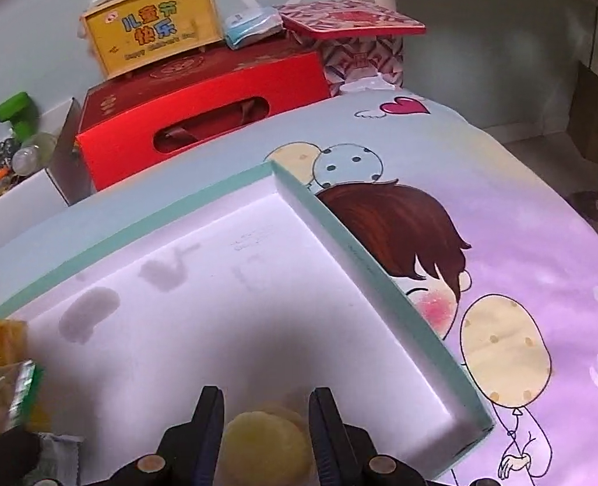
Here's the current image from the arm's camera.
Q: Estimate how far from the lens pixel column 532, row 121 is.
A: approx. 110.5 cm
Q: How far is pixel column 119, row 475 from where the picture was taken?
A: approx. 6.0 cm
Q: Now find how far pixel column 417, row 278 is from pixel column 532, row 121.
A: approx. 132.3 cm
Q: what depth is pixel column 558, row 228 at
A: approx. 22.2 cm
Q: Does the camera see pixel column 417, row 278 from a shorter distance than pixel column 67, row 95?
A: yes
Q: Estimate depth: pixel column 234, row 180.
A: approx. 26.6 cm
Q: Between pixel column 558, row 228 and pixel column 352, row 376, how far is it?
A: approx. 19.7 cm
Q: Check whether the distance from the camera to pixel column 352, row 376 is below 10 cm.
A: no
